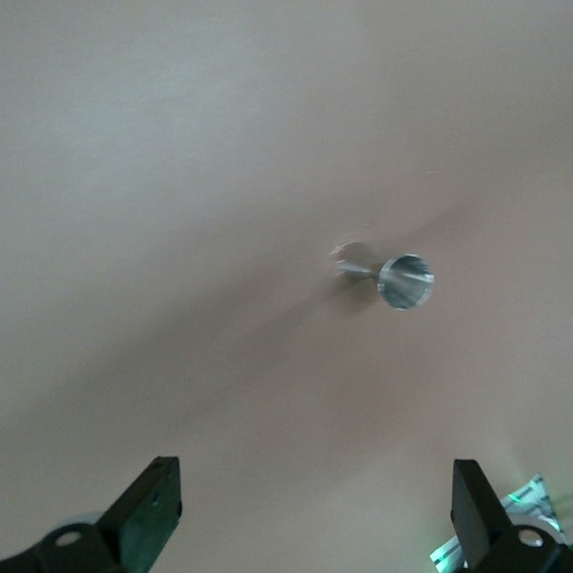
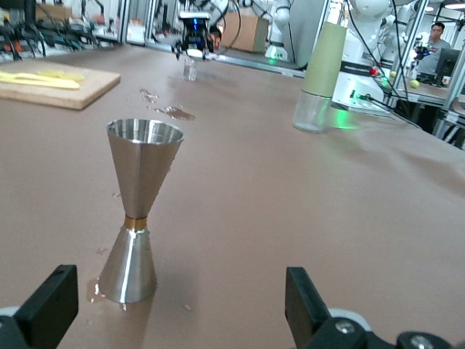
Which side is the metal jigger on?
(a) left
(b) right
a

